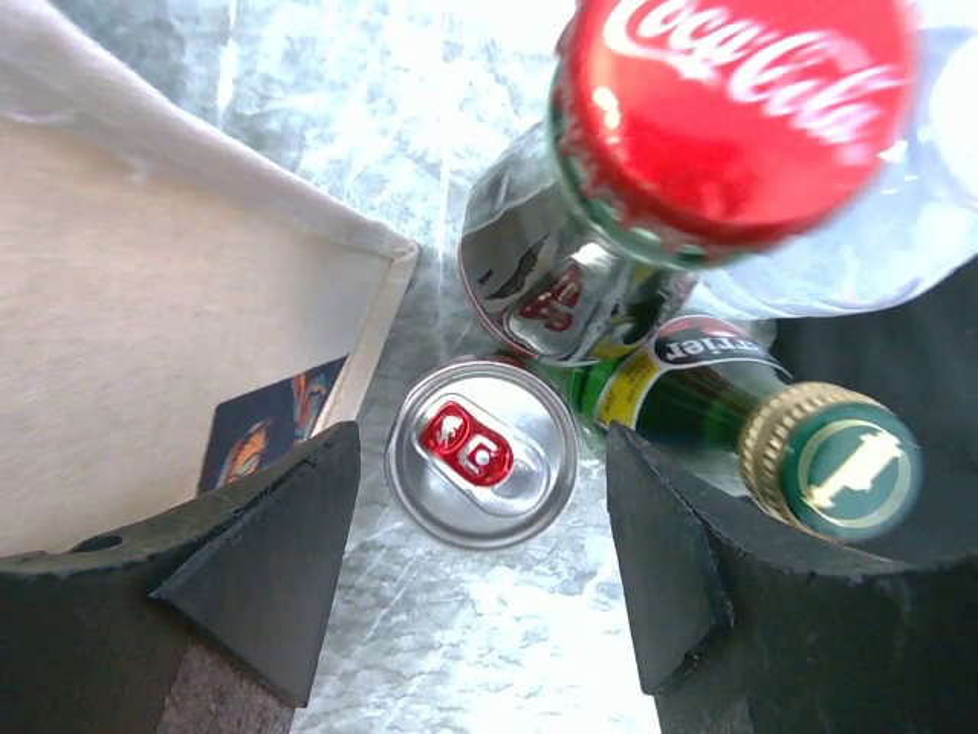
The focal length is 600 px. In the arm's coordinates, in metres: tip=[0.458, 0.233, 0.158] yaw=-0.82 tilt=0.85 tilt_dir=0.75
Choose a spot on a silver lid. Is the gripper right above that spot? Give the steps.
Silver lid: pixel (480, 462)
Going straight down, the gripper lands at: (481, 433)
Error right in the picture: about 0.000 m
Error up in the picture: about -0.007 m
Picture right, in the arm's axes = (cos(yaw), sin(yaw)) = (cos(-0.82), sin(-0.82)) = (0.682, -0.731)
Picture up, in the arm's axes = (-sin(yaw), cos(yaw)) = (0.731, 0.682)
Move = error right * picture right + error up * picture up = 0.000 * (0.682, -0.731) + (-0.007) * (0.731, 0.682) = (-0.005, -0.005) m
New position = tip + move = (0.458, 0.233) + (-0.005, -0.005) = (0.453, 0.228) m
Length of the move = sqrt((-0.005)^2 + (-0.005)^2) = 0.007 m
Lined up (within 0.02 m)? 0.007 < 0.02, so yes
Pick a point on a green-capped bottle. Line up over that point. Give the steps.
Green-capped bottle: pixel (830, 462)
Going straight down, the gripper lands at: (481, 433)
Error right in the picture: about 0.064 m
Error up in the picture: about 0.004 m
Picture right, in the arm's axes = (cos(yaw), sin(yaw)) = (cos(-0.82), sin(-0.82)) = (0.682, -0.731)
Picture up, in the arm's axes = (-sin(yaw), cos(yaw)) = (0.731, 0.682)
Move = error right * picture right + error up * picture up = 0.064 * (0.682, -0.731) + 0.004 * (0.731, 0.682) = (0.047, -0.044) m
New position = tip + move = (0.458, 0.233) + (0.047, -0.044) = (0.505, 0.189) m
Length of the move = sqrt(0.047^2 + (-0.044)^2) = 0.064 m
Lined up to begin with (within 0.02 m)? 0.064 >= 0.02, so no
